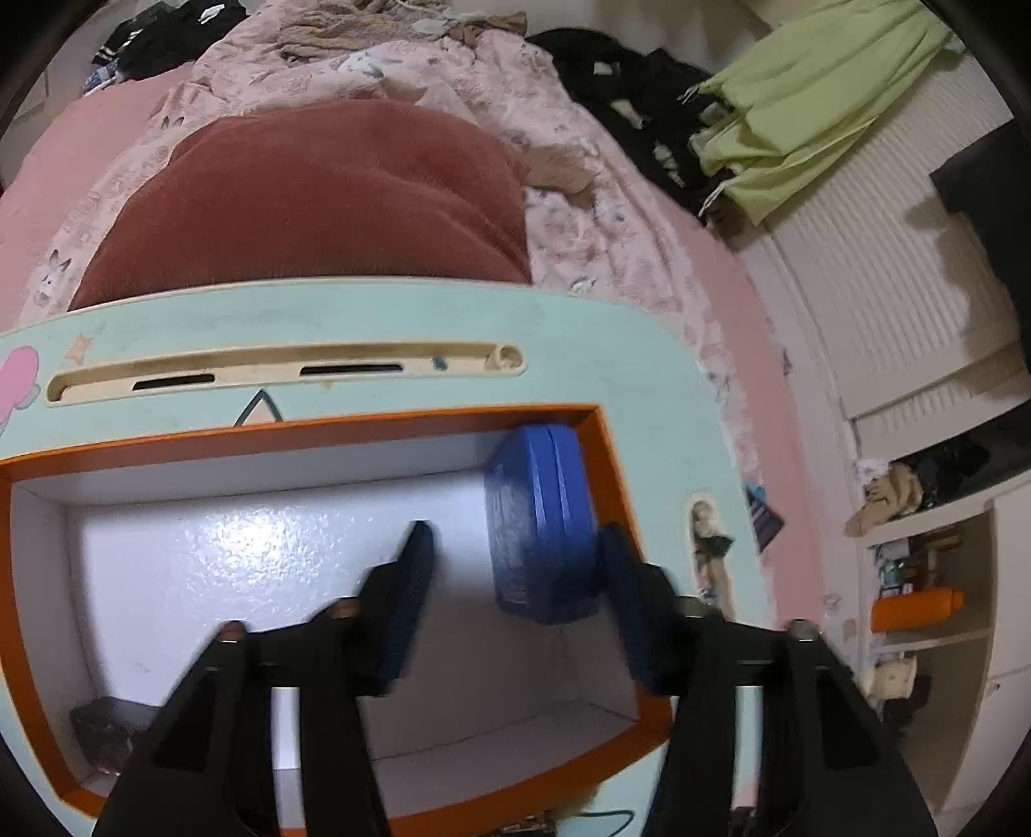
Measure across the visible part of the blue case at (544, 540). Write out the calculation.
True size ≈ 6.3 cm
Endpoints: (532, 425), (553, 625)
Apparent size = sqrt((553 - 532)^2 + (625 - 425)^2) = 201 px
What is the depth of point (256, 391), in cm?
14.5
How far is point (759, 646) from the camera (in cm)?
6.1
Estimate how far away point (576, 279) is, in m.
0.442
